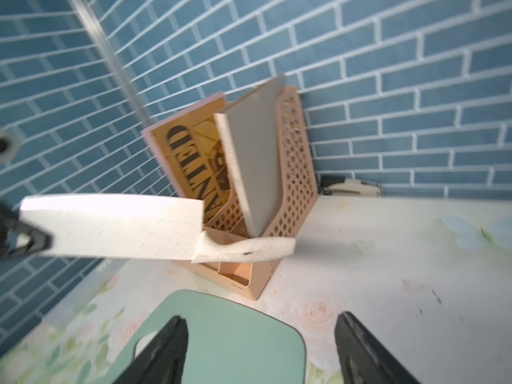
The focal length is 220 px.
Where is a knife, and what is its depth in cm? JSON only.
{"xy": [111, 226], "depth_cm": 24.8}
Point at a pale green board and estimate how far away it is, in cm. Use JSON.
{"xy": [230, 335], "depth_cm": 37.0}
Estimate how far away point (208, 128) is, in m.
0.486
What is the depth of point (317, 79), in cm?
45.7
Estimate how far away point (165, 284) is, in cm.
51.8
